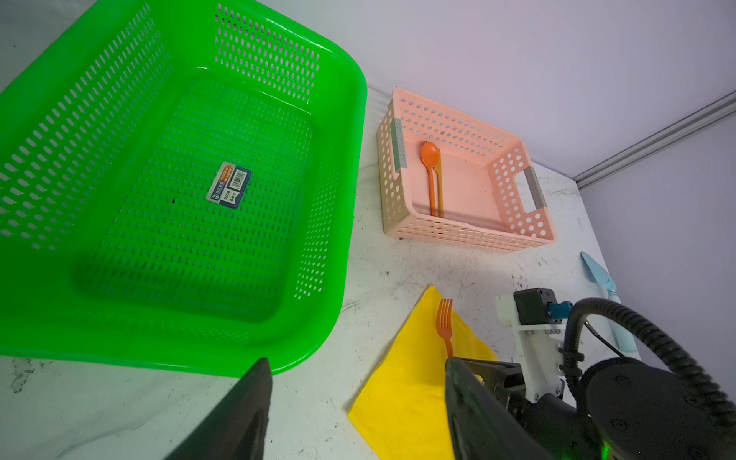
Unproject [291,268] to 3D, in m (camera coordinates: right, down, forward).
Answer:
(-0.081, 0.046, 0.302)

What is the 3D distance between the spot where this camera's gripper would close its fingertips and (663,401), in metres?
0.183

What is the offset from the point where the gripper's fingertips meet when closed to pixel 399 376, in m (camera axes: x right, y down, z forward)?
(0.046, 0.118, 0.218)

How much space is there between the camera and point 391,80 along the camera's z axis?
20.64 inches

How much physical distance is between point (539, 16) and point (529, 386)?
514 millimetres

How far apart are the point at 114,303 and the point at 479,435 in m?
0.305

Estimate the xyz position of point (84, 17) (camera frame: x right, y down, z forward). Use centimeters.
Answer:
(-24.1, -17.0, 22.4)

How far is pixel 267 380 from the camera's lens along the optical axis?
0.091 meters

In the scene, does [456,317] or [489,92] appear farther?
[489,92]

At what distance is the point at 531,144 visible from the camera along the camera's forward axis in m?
0.662

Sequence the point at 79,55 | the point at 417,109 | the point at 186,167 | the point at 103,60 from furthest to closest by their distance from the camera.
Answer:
the point at 417,109
the point at 186,167
the point at 103,60
the point at 79,55

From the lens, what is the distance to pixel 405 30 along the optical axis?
1.463 feet

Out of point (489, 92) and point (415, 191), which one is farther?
point (489, 92)

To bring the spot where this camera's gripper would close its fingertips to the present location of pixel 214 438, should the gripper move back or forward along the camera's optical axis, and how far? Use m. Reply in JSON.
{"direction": "back", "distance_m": 0.033}

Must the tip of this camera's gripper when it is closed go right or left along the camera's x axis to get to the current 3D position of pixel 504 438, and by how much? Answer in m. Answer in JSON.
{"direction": "right", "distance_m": 0.034}

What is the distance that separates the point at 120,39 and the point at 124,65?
21mm

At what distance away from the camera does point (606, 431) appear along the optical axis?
0.148 metres

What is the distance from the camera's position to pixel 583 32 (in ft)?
1.448

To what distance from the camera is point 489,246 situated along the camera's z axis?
441 millimetres

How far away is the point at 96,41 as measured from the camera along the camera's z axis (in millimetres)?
226

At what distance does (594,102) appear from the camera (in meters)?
0.554

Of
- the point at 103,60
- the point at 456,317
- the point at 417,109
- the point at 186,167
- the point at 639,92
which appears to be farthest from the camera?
the point at 639,92

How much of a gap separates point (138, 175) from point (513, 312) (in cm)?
41.3

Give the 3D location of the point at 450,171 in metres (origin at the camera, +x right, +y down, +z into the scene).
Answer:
(0.174, -0.100, 0.505)

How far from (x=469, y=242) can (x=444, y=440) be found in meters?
0.253

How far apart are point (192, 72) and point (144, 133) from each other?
11.2 centimetres
